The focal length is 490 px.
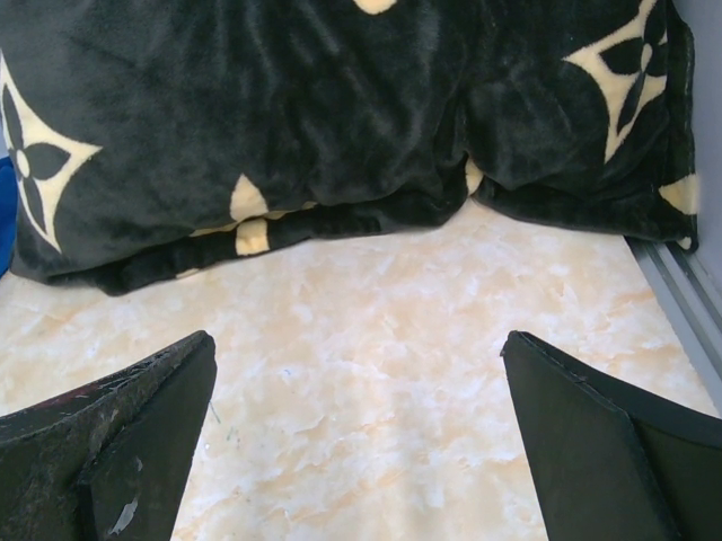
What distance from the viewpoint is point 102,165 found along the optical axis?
39.6 cm

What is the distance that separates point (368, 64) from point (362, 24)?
0.092 ft

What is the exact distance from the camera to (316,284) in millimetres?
452

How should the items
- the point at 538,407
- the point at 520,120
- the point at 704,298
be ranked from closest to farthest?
1. the point at 538,407
2. the point at 520,120
3. the point at 704,298

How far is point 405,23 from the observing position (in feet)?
1.161

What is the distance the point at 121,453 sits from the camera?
0.093m

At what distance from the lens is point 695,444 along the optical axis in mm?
62

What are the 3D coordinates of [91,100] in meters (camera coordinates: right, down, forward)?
(-0.205, -0.130, 0.377)

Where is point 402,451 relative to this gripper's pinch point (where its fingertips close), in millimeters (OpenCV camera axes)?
(29, 110, 204)

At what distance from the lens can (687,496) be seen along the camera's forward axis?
0.064m

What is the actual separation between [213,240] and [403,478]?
0.282 m

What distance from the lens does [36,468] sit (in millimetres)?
70

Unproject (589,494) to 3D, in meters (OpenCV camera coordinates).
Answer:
(0.044, 0.043, 0.092)

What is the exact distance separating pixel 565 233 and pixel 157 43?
37.1 cm

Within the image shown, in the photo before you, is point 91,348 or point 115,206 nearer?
point 115,206

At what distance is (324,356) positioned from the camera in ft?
1.340

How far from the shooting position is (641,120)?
412 millimetres

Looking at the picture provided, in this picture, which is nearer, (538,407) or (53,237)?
(538,407)

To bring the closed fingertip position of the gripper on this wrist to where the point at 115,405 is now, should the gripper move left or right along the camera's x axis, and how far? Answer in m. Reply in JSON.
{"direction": "left", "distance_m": 0.046}

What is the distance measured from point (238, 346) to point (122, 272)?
0.490ft

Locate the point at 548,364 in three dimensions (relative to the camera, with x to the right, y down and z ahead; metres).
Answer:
(0.044, 0.022, 0.112)

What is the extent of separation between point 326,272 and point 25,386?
0.287m

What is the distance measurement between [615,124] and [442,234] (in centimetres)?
17.3

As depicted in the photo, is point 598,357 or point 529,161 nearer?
point 598,357

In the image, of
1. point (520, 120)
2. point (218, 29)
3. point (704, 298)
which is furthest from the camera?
point (704, 298)

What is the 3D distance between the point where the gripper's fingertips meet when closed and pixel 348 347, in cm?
26.5

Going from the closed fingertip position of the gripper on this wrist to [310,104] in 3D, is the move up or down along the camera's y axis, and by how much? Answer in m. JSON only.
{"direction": "up", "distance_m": 0.151}
